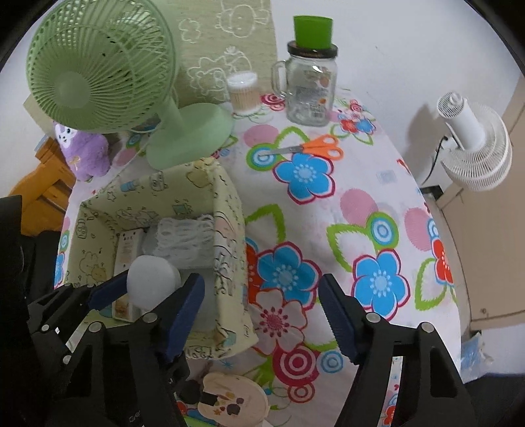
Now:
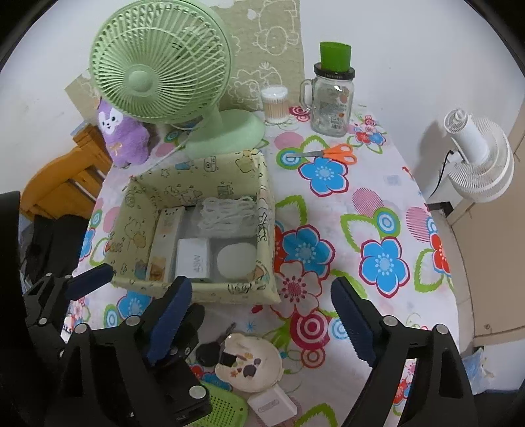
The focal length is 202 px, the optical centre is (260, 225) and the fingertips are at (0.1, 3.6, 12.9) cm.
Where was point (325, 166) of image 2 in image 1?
[306, 163]
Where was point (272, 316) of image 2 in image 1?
[252, 354]
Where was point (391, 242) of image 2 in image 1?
[388, 255]
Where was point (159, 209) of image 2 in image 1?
[117, 233]
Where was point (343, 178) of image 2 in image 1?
[328, 178]
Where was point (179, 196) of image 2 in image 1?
[134, 219]
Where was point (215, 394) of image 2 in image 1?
out of view
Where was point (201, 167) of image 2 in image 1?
[148, 186]
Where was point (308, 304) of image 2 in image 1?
[291, 338]
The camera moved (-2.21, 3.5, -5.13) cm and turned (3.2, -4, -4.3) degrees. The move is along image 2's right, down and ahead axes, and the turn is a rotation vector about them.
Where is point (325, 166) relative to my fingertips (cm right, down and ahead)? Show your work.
Same point in image 1: (306, 163)
Lens distortion: too large to triangulate
Depth: about 32.3 cm
Right of the camera: about 11.2 cm
Down from the camera: about -10.1 cm
From the fingertips = (right, down, depth) - fingertips = (11.2, -10.1, 32.3) - (0.1, 3.6, 12.9) = (11.1, -13.7, 19.4) cm
Is that point where the fingertips would close? no
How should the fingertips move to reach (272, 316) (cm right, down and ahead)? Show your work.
Same point in image 1: (252, 354)
Lens distortion: too large to triangulate
Depth: about 22.8 cm
Right of the camera: about 1.5 cm
Down from the camera: about 11.2 cm
From the fingertips = (right, down, depth) - fingertips = (1.5, 11.2, 22.8) - (0.1, 3.6, 12.9) = (1.4, 7.6, 9.9) cm
Is that point where the fingertips would close? no
